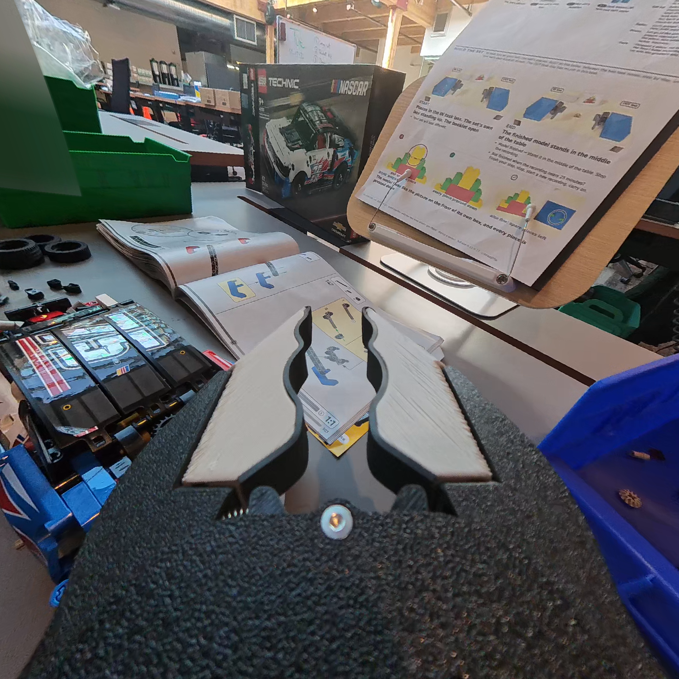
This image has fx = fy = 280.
The distance from the camera to the surface at (109, 329) is 6.9 in.
The distance from the camera to the surface at (128, 104) is 100.2 in.
The distance from the camera to the surface at (111, 428) is 5.7 in.
The distance from the camera to the surface at (631, 516) is 7.8 in.
The distance from the camera to the surface at (241, 439) is 2.8 in.
The distance from the camera to the surface at (170, 182) is 20.4 in.
The direct distance between the surface at (109, 329) and the surface at (170, 182) works out to 18.6 in.
The distance from the surface at (128, 104) to the surface at (111, 428) is 144.7 in.
